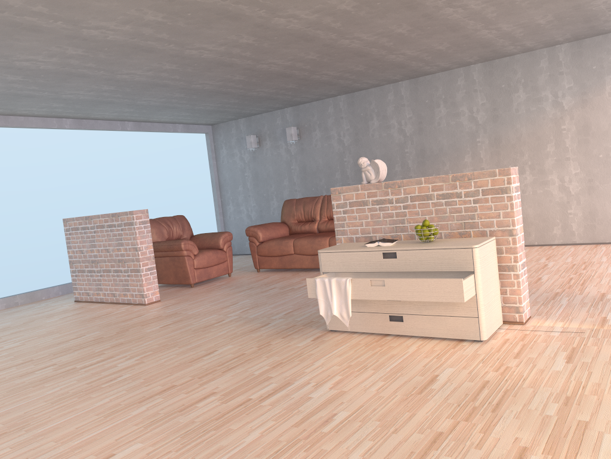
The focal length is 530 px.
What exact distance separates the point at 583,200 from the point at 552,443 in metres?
5.29

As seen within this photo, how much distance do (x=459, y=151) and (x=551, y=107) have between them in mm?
1265

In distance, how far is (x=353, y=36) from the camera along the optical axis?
16.6 ft

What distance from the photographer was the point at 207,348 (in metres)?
3.86

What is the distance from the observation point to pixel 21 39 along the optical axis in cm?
411

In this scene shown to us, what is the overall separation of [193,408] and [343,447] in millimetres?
952

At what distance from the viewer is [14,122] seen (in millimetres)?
6985

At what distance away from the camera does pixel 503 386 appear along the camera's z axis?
2.58 metres

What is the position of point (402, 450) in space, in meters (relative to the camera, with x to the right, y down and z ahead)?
(0.38, 0.87, 2.09)

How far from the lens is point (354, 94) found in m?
8.14

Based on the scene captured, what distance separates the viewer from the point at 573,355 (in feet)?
9.51

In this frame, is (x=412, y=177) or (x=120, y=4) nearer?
(x=120, y=4)

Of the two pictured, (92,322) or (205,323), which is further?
(92,322)

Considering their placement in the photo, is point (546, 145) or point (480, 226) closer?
point (480, 226)

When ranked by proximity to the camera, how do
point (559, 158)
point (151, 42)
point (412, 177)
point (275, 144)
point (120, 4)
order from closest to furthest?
point (120, 4)
point (151, 42)
point (559, 158)
point (412, 177)
point (275, 144)

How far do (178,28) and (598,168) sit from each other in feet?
16.8

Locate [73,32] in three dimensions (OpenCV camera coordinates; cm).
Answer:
(-179, -152, 408)

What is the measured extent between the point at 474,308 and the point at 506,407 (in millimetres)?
970

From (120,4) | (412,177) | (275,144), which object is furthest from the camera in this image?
(275,144)

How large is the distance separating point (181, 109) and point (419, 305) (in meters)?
5.59

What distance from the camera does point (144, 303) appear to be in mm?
5877

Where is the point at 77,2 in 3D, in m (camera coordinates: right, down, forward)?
(-1.51, -1.51, 3.52)

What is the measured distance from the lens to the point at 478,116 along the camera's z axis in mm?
7124
